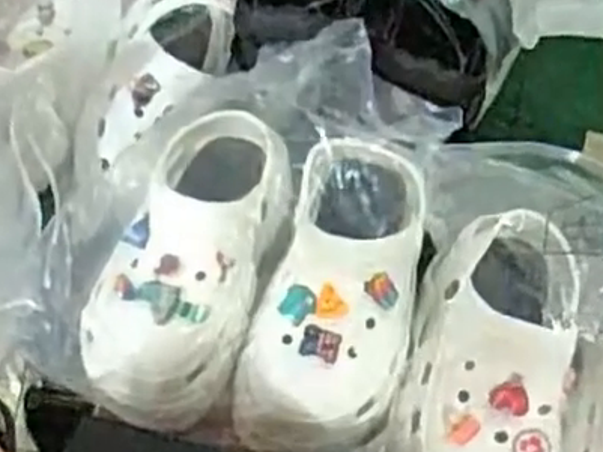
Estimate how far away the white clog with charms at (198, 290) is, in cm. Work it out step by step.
Edge pixels: (238, 109), (128, 423)
Actual size: about 23.8 cm
Apparent size = sqrt((238 - 128)^2 + (423 - 109)^2) = 333 px
Focal length: about 980 px
Distance from the camera = focal length * actual size / apparent size = 980 * 23.8 / 333 = 70.0 cm
